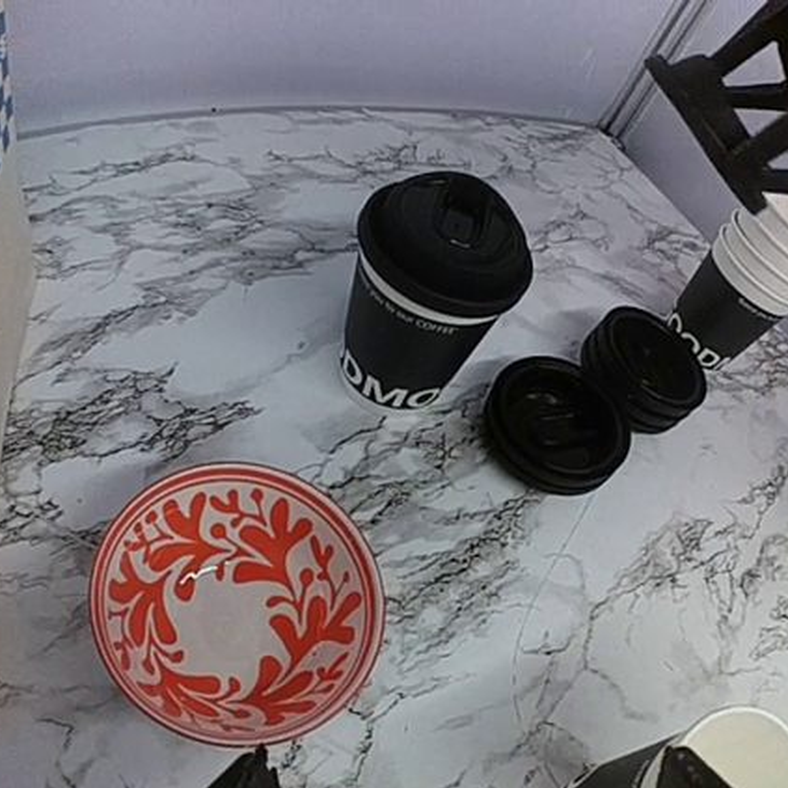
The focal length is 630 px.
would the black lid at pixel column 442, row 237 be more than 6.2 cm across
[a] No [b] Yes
b
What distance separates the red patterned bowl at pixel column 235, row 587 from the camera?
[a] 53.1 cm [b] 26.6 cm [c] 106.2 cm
b
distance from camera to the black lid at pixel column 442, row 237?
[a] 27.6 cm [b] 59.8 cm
a
